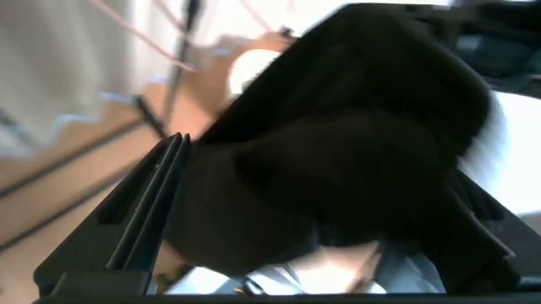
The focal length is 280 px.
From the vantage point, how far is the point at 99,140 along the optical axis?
1157 mm

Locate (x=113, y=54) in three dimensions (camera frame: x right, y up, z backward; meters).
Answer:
(-0.527, 0.339, -0.944)

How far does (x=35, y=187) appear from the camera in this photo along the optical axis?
1024mm

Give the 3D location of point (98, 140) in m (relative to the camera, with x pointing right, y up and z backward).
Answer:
(-0.708, 0.052, -1.156)

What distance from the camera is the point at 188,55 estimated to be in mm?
1320

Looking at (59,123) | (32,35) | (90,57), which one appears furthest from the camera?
(59,123)

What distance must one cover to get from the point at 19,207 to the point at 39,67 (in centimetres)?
54.1

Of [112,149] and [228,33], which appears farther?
[228,33]

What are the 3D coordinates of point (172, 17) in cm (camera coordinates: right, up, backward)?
(-32.7, 46.6, -94.3)

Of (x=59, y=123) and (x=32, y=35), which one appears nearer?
(x=32, y=35)

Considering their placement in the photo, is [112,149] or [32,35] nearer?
[32,35]

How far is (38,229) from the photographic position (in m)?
0.990

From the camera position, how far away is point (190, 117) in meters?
1.350

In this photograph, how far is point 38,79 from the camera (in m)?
0.833

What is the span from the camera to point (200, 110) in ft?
4.539

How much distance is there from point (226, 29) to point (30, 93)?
82.0 cm

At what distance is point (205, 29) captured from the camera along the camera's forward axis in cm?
117.0

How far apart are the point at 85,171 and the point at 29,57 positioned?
0.501 meters

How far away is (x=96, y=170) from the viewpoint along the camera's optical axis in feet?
3.679

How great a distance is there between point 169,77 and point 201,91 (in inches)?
6.76

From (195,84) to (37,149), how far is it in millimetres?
714

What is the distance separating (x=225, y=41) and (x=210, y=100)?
1.042 ft

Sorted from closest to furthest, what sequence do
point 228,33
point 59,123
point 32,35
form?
point 32,35 < point 59,123 < point 228,33
